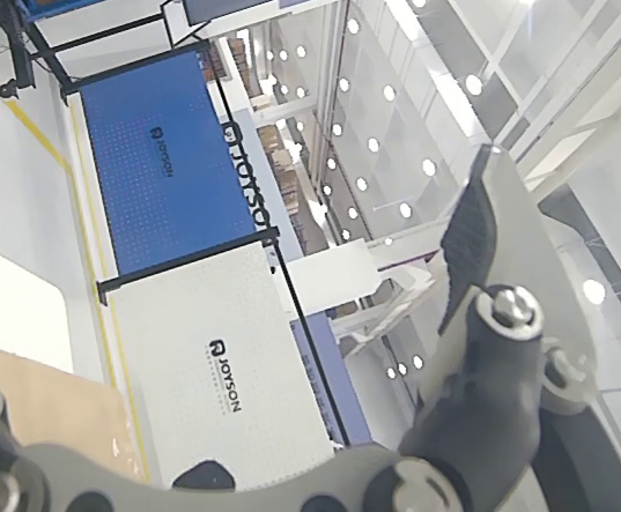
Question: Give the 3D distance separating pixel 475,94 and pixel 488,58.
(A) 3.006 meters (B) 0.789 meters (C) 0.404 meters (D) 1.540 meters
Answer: C

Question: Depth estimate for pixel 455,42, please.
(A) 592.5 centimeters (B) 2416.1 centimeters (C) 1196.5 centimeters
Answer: A

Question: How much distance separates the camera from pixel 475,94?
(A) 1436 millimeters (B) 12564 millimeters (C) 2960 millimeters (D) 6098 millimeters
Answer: D

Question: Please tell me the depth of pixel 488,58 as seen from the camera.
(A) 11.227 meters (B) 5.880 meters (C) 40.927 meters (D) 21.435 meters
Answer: B

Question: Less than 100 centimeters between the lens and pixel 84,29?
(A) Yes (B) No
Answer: B

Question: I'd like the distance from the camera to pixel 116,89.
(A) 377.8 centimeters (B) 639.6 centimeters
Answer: A

